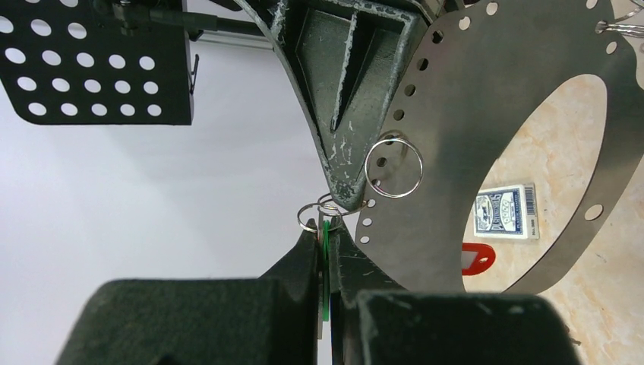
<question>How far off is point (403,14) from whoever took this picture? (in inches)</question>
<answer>4.2 in</answer>
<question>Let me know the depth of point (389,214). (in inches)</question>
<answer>5.6 in</answer>
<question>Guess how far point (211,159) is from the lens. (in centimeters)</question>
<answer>77.7 cm</answer>
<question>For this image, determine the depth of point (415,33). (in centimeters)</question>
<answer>10.5 cm</answer>
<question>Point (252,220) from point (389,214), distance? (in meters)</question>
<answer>0.647 m</answer>
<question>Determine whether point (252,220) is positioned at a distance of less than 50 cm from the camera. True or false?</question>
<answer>false</answer>
